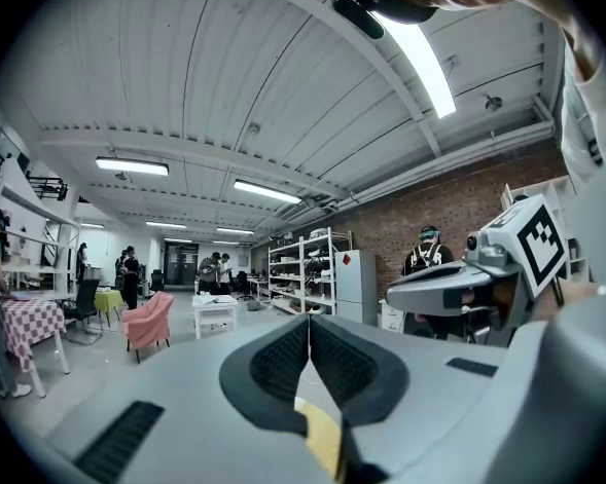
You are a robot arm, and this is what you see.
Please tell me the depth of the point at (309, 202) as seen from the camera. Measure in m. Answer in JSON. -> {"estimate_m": 3.42}
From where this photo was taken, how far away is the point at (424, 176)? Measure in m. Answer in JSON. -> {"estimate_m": 1.88}
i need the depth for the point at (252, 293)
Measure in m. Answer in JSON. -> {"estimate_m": 6.90}
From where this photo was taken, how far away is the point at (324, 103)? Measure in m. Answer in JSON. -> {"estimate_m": 1.31}
